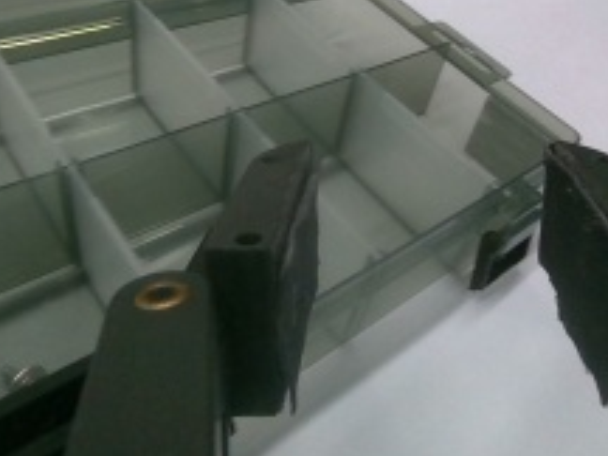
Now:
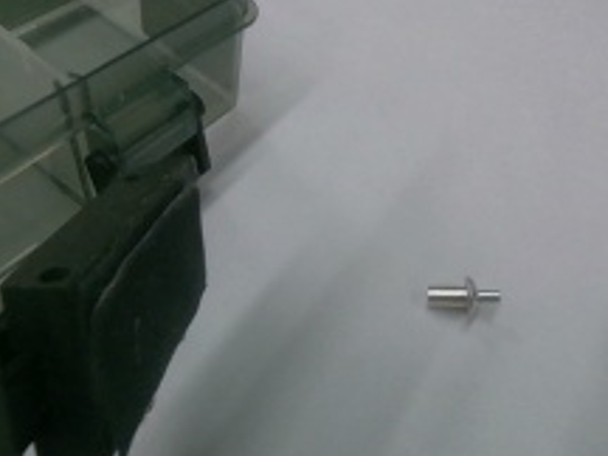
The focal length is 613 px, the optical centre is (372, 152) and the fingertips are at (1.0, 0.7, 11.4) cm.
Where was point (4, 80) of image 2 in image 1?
[425, 174]
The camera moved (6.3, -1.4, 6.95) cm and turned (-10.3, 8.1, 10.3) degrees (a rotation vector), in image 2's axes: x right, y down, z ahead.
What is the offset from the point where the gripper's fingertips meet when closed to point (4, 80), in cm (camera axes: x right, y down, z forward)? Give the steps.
In image 1: (425, 174)
Lens distortion: small
With the camera's turn undone = (425, 174) rotated by (10.3, -8.1, -10.3) degrees = (332, 62)
Parallax in x = 332 - 4 = 328 px
Pixels from centre = 332 - 372 = -40 px
Depth = (focal length * move right - pixels from centre * move ahead) / parallax = (613 * 6.3 - (-40) * 6.95) / 328 = (3861.9 - (-278)) / 328 = 4139.9 / 328 = 12.6 cm
Right of the camera = (x - centre x) * depth / focal length = (4 - 372) * 12.6 / 613 = -7.6 cm
Down from the camera = (y - centre y) * depth / focal length = (80 - 152) * 12.6 / 613 = -1.5 cm
From the fingertips = (right, down, depth) - fingertips = (-7.6, -1.5, 12.6) - (1.0, 0.7, 11.4) = (-8.6, -2.2, 1.2) cm
Between the fingers? no
